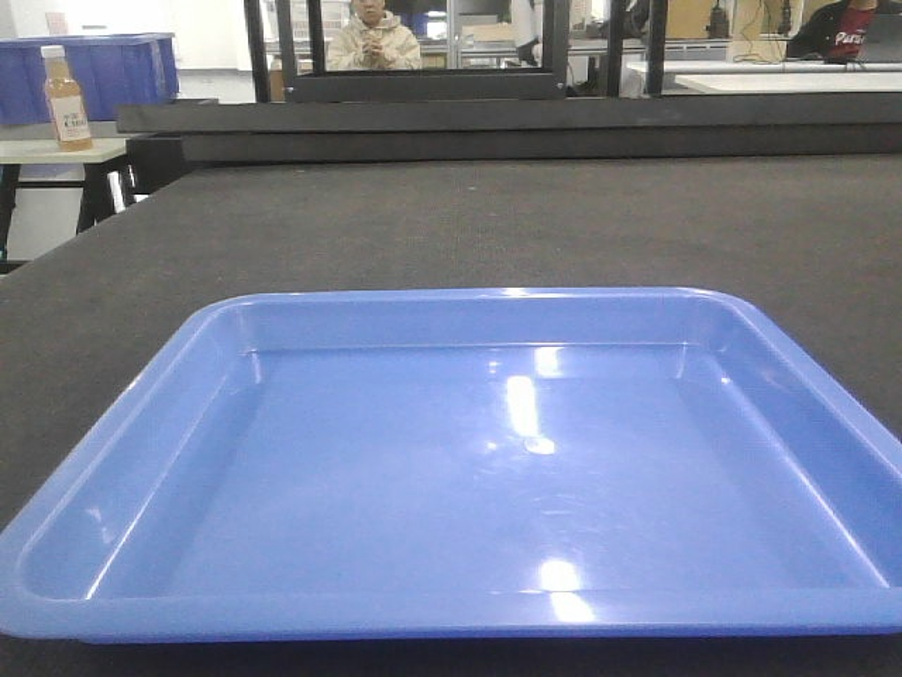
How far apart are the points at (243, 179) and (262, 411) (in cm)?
66.1
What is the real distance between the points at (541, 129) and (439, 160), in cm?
15.0
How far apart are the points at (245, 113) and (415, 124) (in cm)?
24.1
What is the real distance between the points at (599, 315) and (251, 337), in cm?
21.5
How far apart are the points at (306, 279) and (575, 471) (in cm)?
32.2
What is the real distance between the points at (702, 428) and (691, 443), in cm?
1.5
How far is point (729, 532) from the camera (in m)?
0.271
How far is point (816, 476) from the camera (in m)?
0.296
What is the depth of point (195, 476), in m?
0.314
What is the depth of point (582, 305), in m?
0.426
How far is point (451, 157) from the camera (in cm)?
98.5
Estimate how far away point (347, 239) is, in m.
0.664
